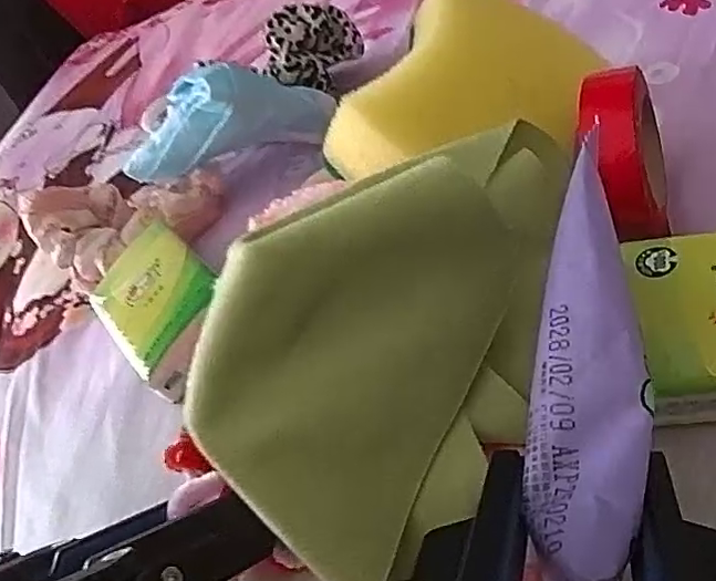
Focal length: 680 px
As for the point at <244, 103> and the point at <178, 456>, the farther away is the point at <244, 103>.
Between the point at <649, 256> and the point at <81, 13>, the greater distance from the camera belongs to the point at <81, 13>.
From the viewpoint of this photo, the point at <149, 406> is 10 inches away.
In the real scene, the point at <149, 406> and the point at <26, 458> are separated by 3 inches, point to point.
